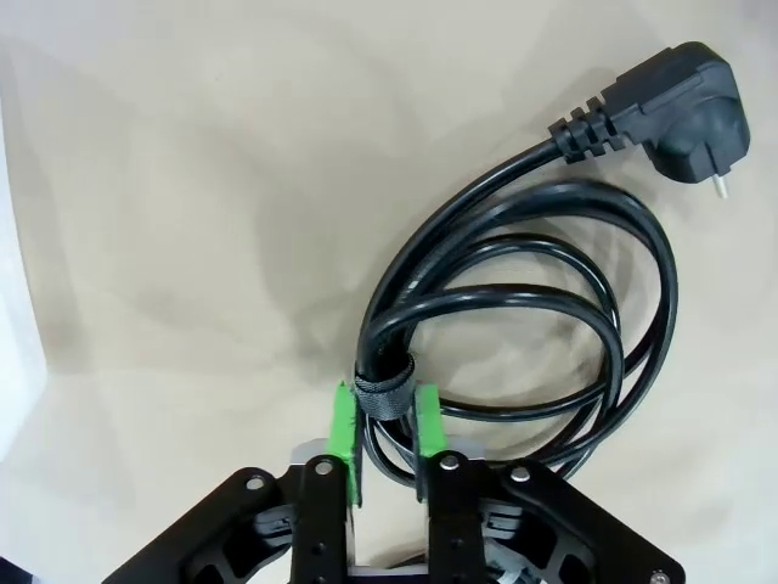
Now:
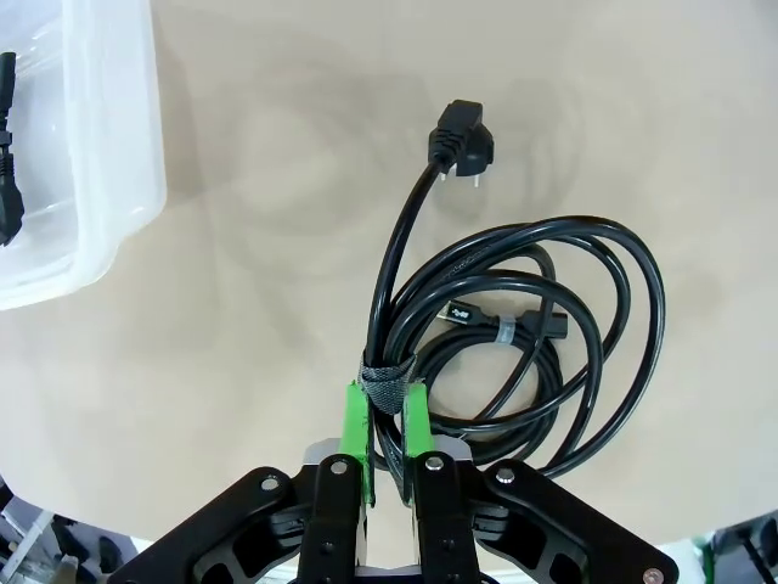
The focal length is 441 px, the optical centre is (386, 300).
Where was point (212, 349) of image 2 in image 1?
[125, 515]
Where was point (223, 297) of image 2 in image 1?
[131, 481]
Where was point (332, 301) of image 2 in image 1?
hidden
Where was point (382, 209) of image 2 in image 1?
hidden
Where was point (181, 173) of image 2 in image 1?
[60, 339]
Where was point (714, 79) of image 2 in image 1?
out of view
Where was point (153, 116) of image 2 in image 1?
[9, 258]
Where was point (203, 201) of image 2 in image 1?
[92, 382]
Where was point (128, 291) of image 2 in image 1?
[24, 434]
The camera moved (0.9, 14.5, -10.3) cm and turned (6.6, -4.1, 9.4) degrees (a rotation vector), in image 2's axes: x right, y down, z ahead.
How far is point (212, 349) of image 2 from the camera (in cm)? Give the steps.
In image 1: (125, 515)
Lens distortion: too large to triangulate
Depth ≈ 31.2 cm
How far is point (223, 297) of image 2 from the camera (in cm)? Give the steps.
In image 1: (131, 481)
Lens distortion: too large to triangulate
Depth ≈ 29.8 cm
